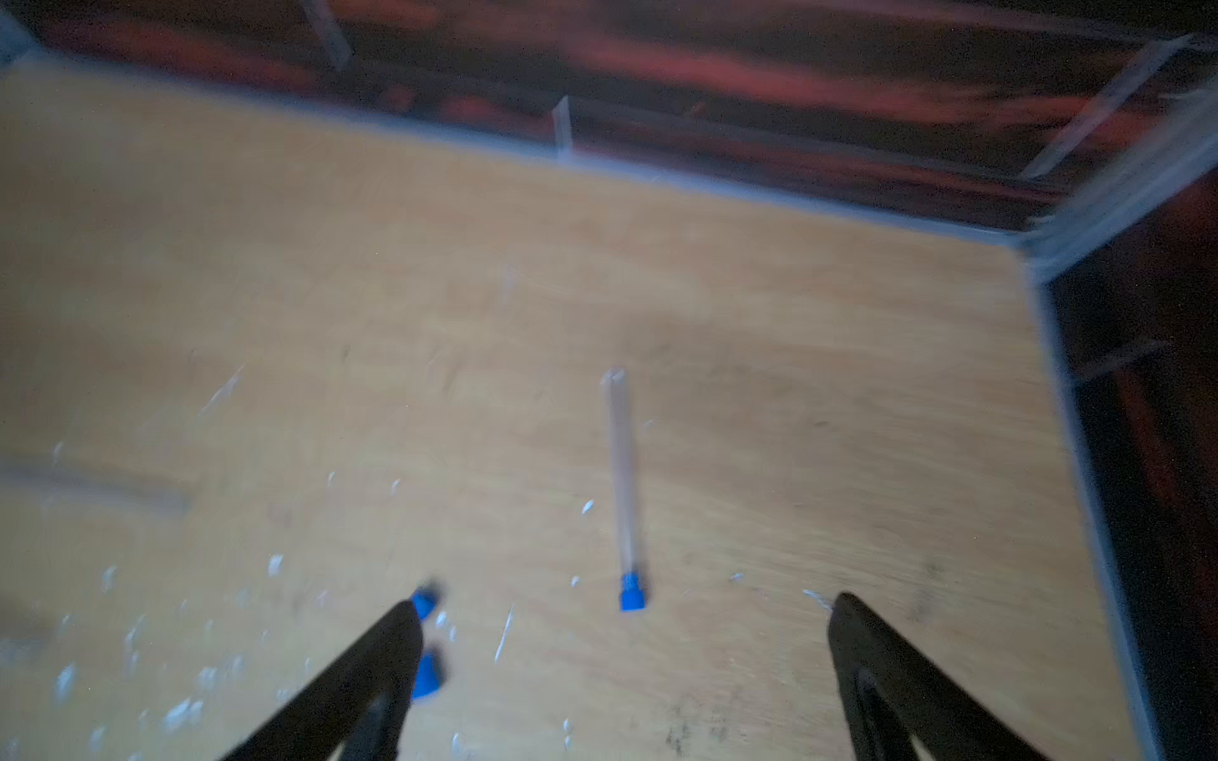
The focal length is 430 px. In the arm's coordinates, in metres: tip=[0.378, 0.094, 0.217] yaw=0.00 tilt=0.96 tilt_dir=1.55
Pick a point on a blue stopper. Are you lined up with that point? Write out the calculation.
Blue stopper: at (632, 593)
Spot straight below the gripper: (607, 622)
Error right in the image ≈ 0.015 m
Error up in the image ≈ 0.016 m
Image right, in the arm's axes = (cos(yaw), sin(yaw)) = (cos(0.00), sin(0.00)) = (1.000, 0.000)
Image up, in the arm's axes = (-sin(yaw), cos(yaw)) = (0.000, 1.000)
Move = error right × image right + error up × image up = 0.015 × (1.000, 0.000) + 0.016 × (0.000, 1.000) = (0.015, 0.016) m
New position = tip + move = (0.378, 0.094) + (0.015, 0.016) = (0.393, 0.110) m
Distance to move = √(0.015² + 0.016²) = 0.022 m
Lined up (within 0.02 m)? 0.022 ≥ 0.02, so no
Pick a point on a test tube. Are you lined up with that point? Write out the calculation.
Test tube: at (615, 378)
Spot straight below the gripper: (607, 622)
Error right in the image ≈ 0.004 m
Error up in the image ≈ 0.161 m
Image right, in the arm's axes = (cos(yaw), sin(yaw)) = (cos(0.00), sin(0.00)) = (1.000, 0.000)
Image up, in the arm's axes = (-sin(yaw), cos(yaw)) = (0.000, 1.000)
Move = error right × image right + error up × image up = 0.004 × (1.000, 0.000) + 0.161 × (0.000, 1.000) = (0.004, 0.161) m
New position = tip + move = (0.378, 0.094) + (0.004, 0.161) = (0.382, 0.255) m
Distance to move = √(0.004² + 0.161²) = 0.161 m
Lined up (within 0.02 m)? 0.161 ≥ 0.02, so no
